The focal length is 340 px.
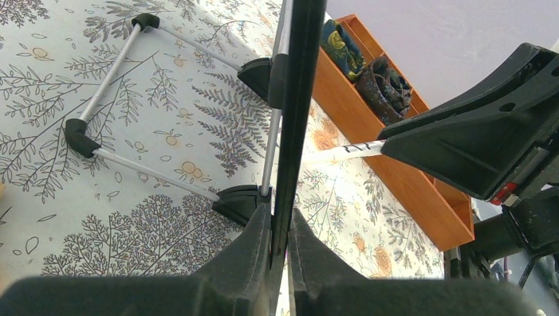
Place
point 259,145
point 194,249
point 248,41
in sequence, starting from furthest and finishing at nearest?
point 248,41 > point 259,145 > point 194,249

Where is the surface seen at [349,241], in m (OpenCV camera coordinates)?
(0.071, 0.085, 0.344)

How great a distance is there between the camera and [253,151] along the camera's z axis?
0.321 m

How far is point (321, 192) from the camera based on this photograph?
35.8cm

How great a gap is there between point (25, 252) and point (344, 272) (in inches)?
6.49

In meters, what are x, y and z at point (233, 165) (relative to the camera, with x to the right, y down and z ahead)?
(-0.039, 0.006, 0.293)

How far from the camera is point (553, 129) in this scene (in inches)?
8.40

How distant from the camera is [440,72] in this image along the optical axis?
0.727 meters

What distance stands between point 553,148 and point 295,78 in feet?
0.729

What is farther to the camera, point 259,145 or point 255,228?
point 259,145

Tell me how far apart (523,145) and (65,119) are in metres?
0.293

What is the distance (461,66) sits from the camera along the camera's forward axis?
0.709 metres

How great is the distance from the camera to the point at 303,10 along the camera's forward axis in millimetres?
71

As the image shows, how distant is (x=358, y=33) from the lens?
63.5 centimetres

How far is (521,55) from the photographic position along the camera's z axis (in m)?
0.240

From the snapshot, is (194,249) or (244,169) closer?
(194,249)

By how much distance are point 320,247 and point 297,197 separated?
23.1cm

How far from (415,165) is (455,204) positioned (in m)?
0.324

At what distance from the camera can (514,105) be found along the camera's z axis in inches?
8.46

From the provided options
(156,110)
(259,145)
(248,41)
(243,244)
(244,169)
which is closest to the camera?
(243,244)

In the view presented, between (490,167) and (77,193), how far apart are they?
264mm

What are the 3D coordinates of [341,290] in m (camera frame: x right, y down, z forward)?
(0.006, 0.013, 0.032)

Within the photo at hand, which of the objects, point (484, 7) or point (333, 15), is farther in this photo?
point (333, 15)
